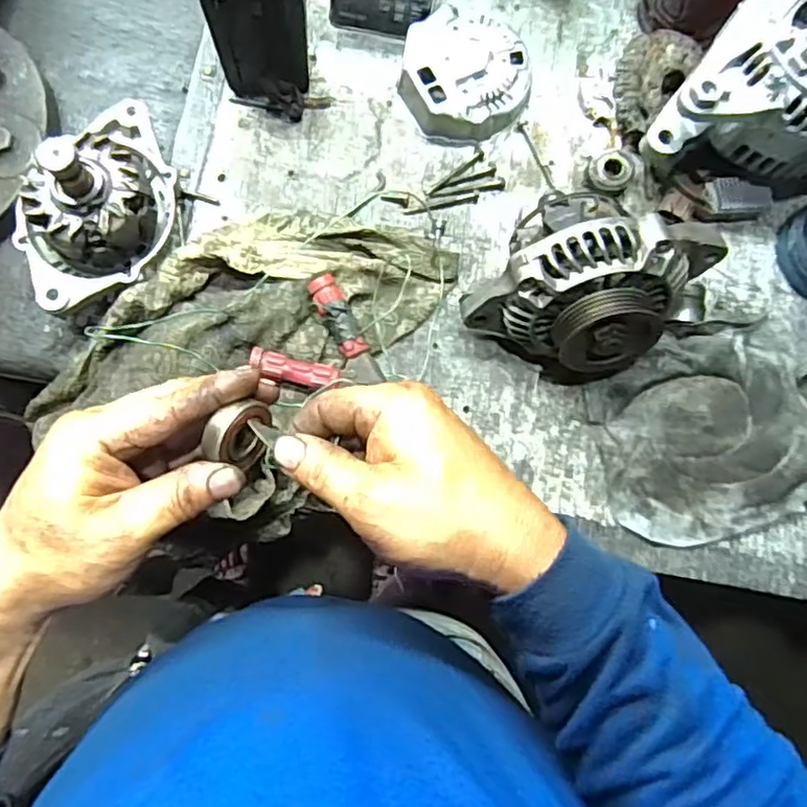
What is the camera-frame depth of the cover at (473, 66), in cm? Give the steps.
Opposite edges: (448, 6), (448, 143)
True size across the view ≈ 11.9 cm
Size in the image = 143 - 6 = 137 px
Focal length ≈ 650 px
Distance from the camera = focal length * true size / size in the image = 650 * 11.9 / 137 = 56.5 cm
